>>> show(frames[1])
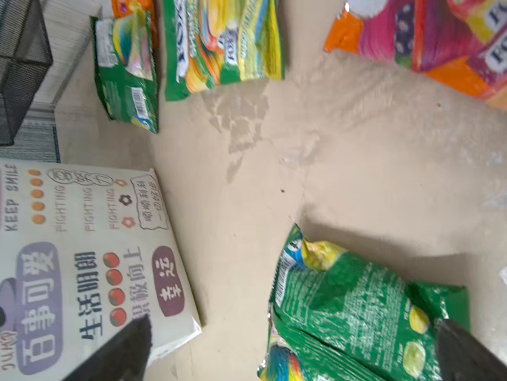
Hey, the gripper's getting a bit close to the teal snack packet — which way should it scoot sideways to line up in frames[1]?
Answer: left
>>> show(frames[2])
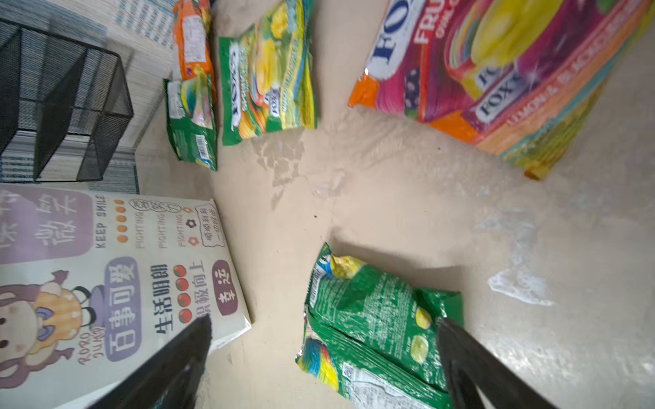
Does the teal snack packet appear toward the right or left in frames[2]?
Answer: left
